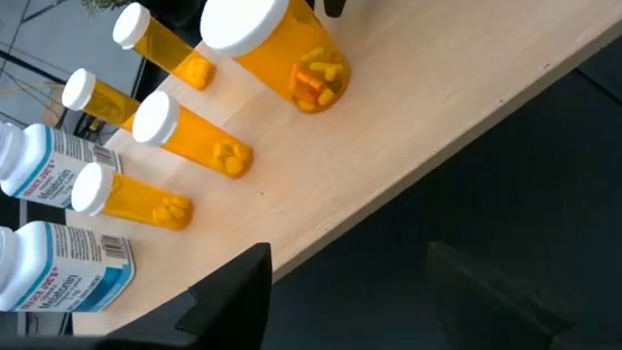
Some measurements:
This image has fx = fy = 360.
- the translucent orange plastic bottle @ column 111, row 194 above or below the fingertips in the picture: above
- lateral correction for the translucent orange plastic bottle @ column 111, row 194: 0.116 meters left
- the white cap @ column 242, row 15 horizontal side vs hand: left
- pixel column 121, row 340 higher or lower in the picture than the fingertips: lower
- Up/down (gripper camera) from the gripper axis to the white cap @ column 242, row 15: up
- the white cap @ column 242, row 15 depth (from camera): 0.147 meters
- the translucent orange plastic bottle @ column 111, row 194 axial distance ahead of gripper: 0.079 meters
